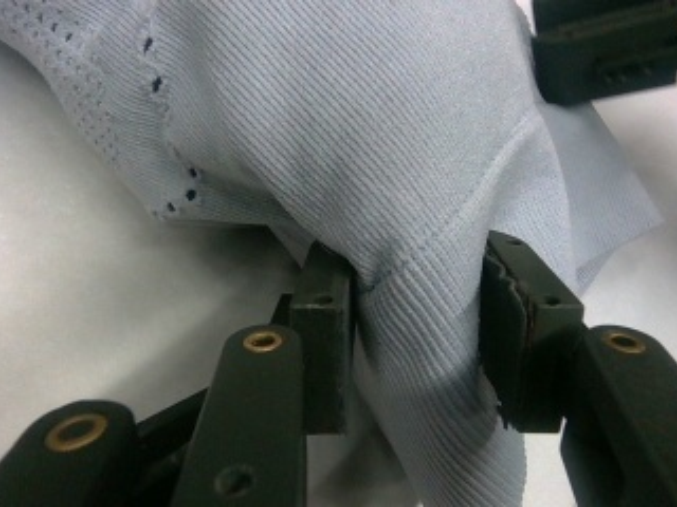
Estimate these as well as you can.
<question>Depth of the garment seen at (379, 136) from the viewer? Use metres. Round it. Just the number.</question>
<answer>0.08</answer>
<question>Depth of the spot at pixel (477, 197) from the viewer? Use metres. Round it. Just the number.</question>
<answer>0.09</answer>
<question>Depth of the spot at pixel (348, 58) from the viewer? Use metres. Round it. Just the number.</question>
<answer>0.08</answer>
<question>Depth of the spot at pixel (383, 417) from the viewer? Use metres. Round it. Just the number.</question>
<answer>0.09</answer>
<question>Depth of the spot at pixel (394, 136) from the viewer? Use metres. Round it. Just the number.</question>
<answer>0.08</answer>
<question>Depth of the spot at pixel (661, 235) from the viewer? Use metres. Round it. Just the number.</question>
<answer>0.20</answer>
